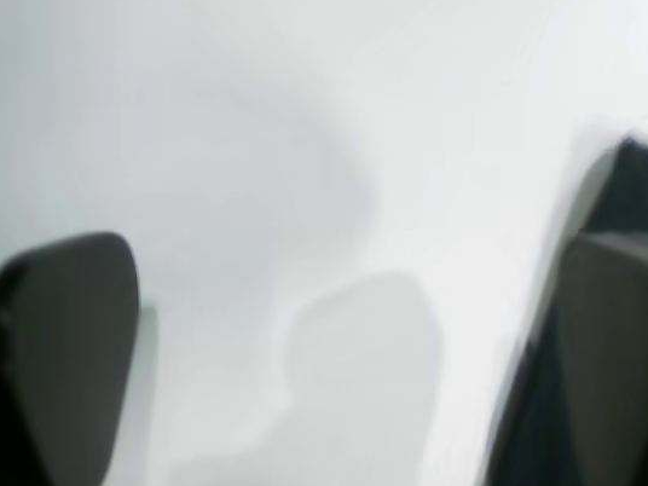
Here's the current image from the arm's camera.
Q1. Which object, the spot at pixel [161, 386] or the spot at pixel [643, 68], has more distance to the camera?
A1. For the spot at pixel [161, 386] versus the spot at pixel [643, 68], the deeper object is the spot at pixel [643, 68].

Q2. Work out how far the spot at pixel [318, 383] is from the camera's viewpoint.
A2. The depth of the spot at pixel [318, 383] is 151 millimetres.

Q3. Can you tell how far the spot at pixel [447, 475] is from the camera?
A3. The camera is separated from the spot at pixel [447, 475] by 152 millimetres.

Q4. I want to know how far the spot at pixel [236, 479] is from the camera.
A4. Relative to the camera, the spot at pixel [236, 479] sits at a depth of 144 millimetres.

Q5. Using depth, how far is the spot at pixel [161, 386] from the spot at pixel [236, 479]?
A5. The distance of the spot at pixel [161, 386] from the spot at pixel [236, 479] is about 27 millimetres.

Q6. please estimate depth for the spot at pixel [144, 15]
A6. The estimated depth of the spot at pixel [144, 15] from the camera is 161 millimetres.

